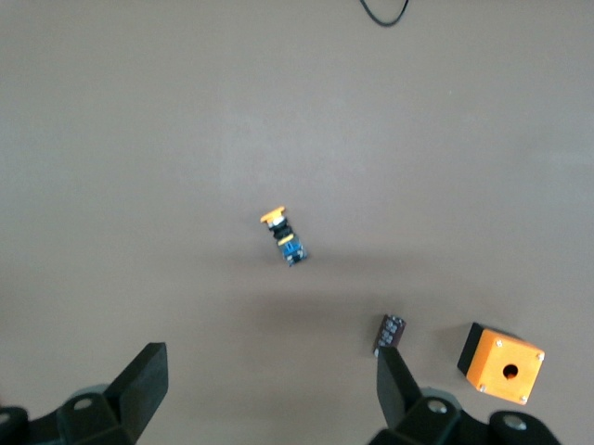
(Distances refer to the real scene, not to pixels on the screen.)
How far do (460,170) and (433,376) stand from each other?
0.314 meters

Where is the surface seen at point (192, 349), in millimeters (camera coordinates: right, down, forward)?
(-162, 190, 544)

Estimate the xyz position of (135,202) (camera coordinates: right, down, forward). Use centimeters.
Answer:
(-24.1, -3.1, 52.5)

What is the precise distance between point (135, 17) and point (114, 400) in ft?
1.810

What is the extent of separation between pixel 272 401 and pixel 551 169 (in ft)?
1.776

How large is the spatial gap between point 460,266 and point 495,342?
0.367ft

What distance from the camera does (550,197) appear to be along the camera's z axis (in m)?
0.521

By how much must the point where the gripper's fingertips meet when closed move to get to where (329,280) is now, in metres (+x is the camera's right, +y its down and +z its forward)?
(0.056, 0.024, 0.370)

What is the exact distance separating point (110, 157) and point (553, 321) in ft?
2.303

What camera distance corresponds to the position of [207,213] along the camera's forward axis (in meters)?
0.526

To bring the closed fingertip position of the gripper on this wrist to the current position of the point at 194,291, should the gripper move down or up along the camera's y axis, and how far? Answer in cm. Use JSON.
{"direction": "down", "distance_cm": 4.1}

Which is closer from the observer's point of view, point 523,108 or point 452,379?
point 523,108

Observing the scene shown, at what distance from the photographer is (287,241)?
495 millimetres

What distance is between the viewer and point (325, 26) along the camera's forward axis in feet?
1.648

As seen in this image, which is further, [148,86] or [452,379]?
[452,379]

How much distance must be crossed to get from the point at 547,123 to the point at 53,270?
757mm

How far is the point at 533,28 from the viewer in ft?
1.643

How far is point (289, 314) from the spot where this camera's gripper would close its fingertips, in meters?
0.382

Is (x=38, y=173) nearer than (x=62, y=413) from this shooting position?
No

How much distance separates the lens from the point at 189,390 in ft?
1.803

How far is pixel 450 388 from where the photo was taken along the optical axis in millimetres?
547

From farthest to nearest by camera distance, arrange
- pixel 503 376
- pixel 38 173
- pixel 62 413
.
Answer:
pixel 38 173, pixel 503 376, pixel 62 413

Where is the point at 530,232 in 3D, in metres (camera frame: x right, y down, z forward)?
(0.341, 0.012, 0.525)

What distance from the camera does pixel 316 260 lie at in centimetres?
53.1

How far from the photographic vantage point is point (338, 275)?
533 millimetres

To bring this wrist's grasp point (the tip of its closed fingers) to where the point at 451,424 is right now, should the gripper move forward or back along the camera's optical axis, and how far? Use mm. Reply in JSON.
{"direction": "back", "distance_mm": 67}

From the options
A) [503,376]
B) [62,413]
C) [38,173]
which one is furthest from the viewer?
[38,173]
